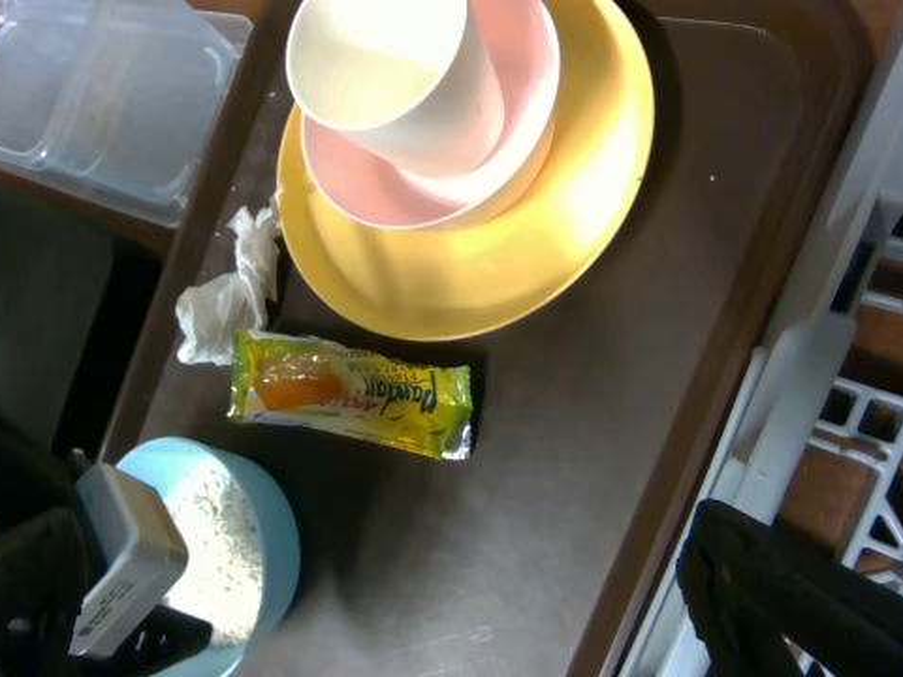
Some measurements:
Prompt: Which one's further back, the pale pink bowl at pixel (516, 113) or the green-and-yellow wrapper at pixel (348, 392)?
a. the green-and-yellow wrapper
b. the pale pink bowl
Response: a.

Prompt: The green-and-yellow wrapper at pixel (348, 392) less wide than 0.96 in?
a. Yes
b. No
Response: b.

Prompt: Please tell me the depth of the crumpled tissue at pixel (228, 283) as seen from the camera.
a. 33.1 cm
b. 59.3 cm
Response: a.

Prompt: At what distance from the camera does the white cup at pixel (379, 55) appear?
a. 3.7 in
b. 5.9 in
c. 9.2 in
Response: c.

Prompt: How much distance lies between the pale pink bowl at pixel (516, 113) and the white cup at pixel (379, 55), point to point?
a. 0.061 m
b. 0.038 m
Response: a.

